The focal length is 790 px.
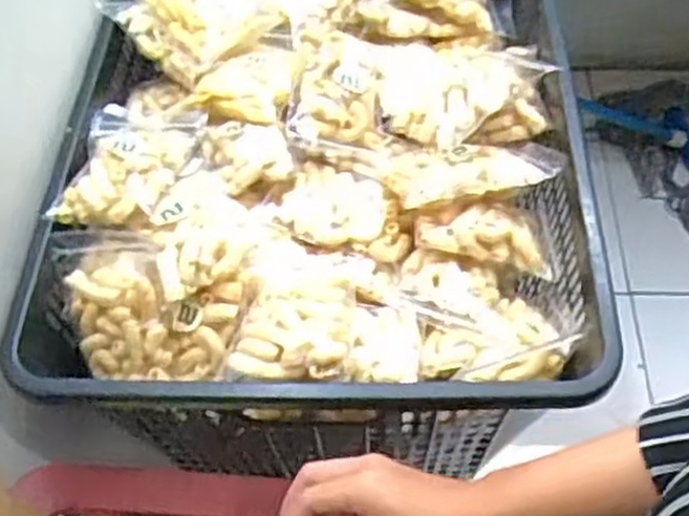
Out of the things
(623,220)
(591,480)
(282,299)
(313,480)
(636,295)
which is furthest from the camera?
(623,220)

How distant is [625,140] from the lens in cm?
180.1

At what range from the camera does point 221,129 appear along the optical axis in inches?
27.55

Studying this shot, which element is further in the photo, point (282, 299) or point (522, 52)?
point (522, 52)

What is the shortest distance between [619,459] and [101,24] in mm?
604

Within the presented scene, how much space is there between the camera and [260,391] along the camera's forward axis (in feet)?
1.682

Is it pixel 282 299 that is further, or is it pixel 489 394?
pixel 282 299

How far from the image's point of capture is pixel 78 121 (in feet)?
2.269

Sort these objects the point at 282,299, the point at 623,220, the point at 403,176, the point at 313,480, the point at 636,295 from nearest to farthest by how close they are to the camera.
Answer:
1. the point at 313,480
2. the point at 282,299
3. the point at 403,176
4. the point at 636,295
5. the point at 623,220

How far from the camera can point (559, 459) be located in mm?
428

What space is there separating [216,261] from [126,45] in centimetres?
30.1

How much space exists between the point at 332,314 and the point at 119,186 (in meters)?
0.200

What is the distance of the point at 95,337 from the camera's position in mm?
584

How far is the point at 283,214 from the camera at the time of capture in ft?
2.205

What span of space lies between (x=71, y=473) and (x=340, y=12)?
52.6 centimetres

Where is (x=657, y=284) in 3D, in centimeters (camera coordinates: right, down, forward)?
(62.1, 5.3, 156.2)

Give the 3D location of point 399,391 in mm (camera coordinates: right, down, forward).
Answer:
(36, 87, 510)

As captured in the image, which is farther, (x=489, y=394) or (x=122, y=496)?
(x=122, y=496)

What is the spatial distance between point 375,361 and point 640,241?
1.235 metres

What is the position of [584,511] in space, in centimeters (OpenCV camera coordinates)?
(12.6, 13.3, 40.9)

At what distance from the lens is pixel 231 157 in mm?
682

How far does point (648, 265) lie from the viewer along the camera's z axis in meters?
1.596

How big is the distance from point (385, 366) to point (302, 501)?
0.439ft
